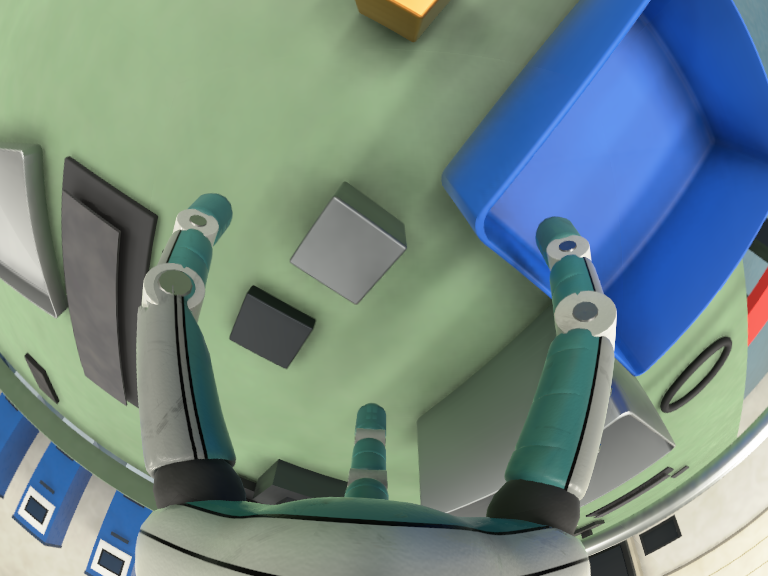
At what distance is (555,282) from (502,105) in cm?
11.2

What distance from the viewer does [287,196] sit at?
19.0 cm

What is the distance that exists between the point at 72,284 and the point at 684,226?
1.916ft

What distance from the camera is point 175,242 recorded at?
77mm

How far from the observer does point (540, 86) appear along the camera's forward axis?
104 mm

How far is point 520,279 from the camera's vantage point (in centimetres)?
21.9

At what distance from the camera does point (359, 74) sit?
0.149 meters

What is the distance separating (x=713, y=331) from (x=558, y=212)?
1.260 feet

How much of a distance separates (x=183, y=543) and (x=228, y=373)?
30.2 cm

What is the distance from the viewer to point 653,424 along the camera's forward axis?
15.1cm

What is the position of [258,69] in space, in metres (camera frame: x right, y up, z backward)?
(-0.078, 0.136, -0.144)

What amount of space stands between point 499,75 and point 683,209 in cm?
19.2

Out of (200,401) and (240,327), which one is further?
(240,327)

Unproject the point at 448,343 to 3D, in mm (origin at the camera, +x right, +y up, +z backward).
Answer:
(55, -48, -254)

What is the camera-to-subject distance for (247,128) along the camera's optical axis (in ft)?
0.541

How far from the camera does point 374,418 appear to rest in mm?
164

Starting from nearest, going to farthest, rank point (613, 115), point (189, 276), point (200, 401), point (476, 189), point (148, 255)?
point (200, 401), point (189, 276), point (476, 189), point (613, 115), point (148, 255)

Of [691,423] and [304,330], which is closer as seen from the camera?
[304,330]

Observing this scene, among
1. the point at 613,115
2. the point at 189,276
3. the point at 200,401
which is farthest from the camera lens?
the point at 613,115

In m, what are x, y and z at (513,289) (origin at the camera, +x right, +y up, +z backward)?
(0.102, -0.001, -0.224)

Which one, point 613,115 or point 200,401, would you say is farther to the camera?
point 613,115

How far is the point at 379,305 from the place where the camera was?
0.770 feet

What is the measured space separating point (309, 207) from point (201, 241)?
11.8 cm
